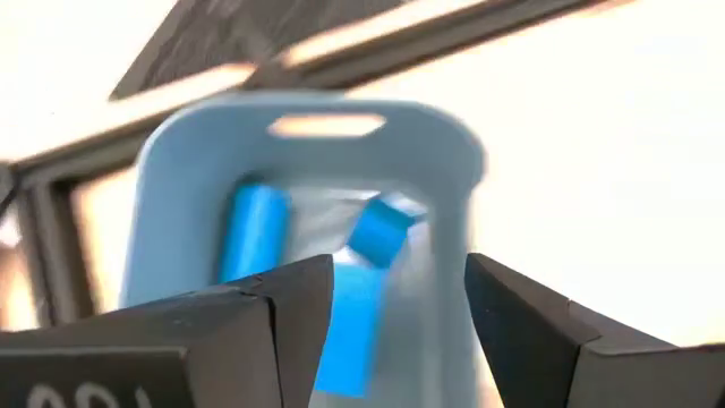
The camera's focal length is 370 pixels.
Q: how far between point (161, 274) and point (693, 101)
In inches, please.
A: 13.0 in.
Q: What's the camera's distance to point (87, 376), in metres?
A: 0.035 m.
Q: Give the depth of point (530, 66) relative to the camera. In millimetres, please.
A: 245 mm.
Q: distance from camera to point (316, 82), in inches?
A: 9.1 in.
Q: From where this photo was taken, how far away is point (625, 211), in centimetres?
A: 22.4 cm.
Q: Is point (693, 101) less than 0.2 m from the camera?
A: No.
